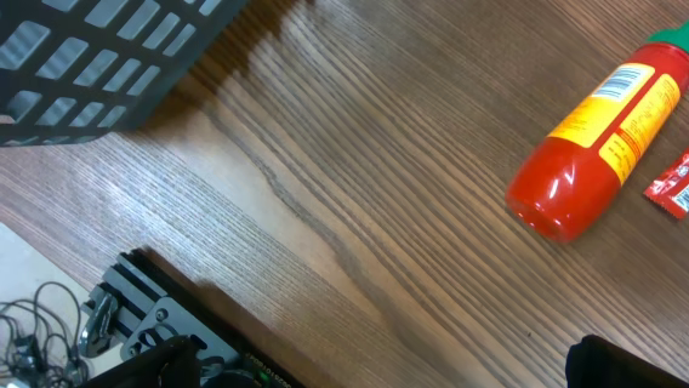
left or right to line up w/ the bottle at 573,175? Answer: right
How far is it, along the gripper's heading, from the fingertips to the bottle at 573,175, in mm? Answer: about 166 mm
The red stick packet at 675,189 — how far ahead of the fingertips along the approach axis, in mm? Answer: about 199 mm
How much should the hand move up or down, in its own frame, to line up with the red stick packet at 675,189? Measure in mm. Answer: down 35 mm
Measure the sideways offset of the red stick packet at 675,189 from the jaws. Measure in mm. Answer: right 212 mm
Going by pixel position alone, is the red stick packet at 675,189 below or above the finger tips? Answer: above
